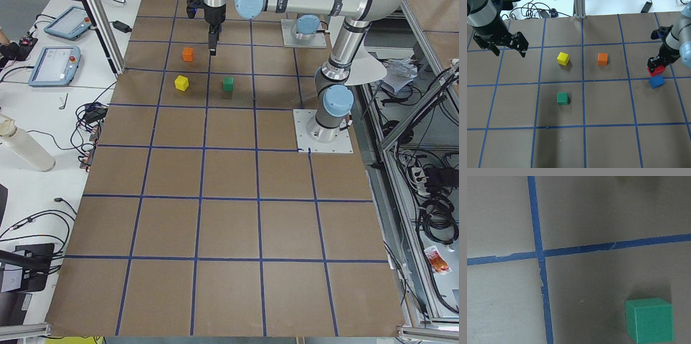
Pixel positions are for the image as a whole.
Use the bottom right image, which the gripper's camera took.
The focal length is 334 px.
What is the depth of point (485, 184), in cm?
45.9
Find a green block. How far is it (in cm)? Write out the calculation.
Position in the image: (650, 321)
Edge pixels: (626, 322), (672, 319)
Apparent span = √((672 − 626)² + (322 − 319)²) = 46 px
Real span ≈ 6.1 cm
Depth = focal length × real span / apparent span = 334 × 6.1 / 46 = 44.3 cm
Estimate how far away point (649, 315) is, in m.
0.424
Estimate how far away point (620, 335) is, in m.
0.482
